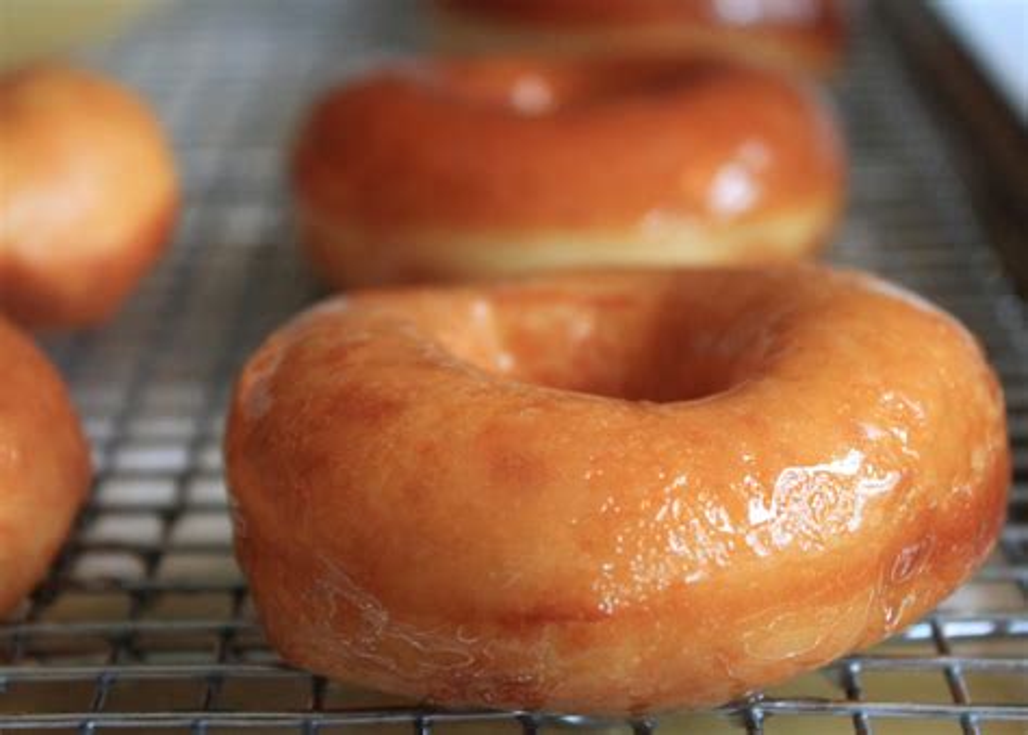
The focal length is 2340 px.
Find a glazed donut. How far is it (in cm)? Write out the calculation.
Pixel: (610, 480)
Endpoints: (239, 512), (1007, 454)
Size in pixels = √((1007 − 239)² + (512 − 454)²) = 770 px
Actual size ≈ 8.8 cm
Depth = focal length × actual size ÷ size in pixels = 2340 × 8.8 ÷ 770 = 26.7 cm
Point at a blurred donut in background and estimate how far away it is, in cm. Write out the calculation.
Pixel: (562, 170)
Endpoints: (293, 178), (844, 157)
Size in pixels = √((844 − 293)² + (178 − 157)²) = 551 px
Actual size ≈ 9.0 cm
Depth = focal length × actual size ÷ size in pixels = 2340 × 9.0 ÷ 551 = 38.2 cm
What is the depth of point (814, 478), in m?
0.26
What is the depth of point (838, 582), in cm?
26.3
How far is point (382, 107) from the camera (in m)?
0.39
